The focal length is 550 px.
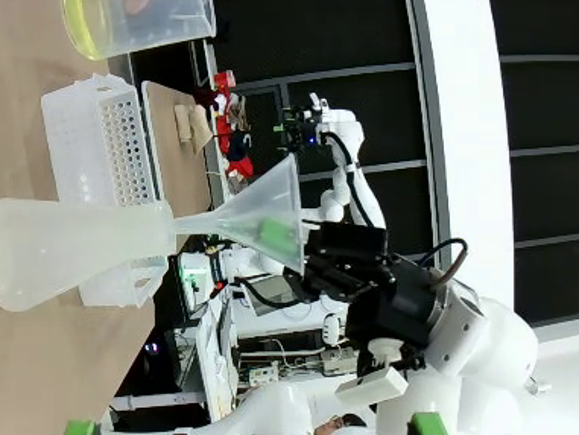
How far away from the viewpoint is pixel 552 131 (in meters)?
4.51

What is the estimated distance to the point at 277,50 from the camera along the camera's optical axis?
423.9cm

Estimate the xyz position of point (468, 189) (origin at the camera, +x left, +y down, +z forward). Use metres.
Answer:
(-1.507, -0.256, 4.469)

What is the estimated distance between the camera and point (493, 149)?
4398 millimetres

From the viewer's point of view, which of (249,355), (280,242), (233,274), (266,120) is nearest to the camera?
(280,242)

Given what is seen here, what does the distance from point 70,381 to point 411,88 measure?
4252 mm

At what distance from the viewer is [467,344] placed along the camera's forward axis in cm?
46.2

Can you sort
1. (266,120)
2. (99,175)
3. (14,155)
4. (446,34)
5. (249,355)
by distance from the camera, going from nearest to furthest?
1. (14,155)
2. (99,175)
3. (446,34)
4. (266,120)
5. (249,355)

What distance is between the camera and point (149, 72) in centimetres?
401.0

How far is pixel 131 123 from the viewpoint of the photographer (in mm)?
804

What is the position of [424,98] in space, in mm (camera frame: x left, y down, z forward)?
(-1117, -997, 4399)

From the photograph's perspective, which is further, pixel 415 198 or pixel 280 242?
pixel 415 198

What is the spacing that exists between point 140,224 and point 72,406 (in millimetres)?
265

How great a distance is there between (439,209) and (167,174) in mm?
3190

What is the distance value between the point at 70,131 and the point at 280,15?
3861mm

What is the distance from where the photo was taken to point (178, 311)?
1.93 m

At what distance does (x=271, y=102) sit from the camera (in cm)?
446.3

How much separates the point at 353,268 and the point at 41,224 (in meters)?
0.27

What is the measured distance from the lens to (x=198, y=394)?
199.5 cm

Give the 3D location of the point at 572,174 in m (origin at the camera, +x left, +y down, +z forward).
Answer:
(-2.607, -0.451, 4.625)

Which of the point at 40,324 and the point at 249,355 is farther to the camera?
the point at 249,355

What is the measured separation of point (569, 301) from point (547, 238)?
0.77 meters

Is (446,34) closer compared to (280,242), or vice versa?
(280,242)
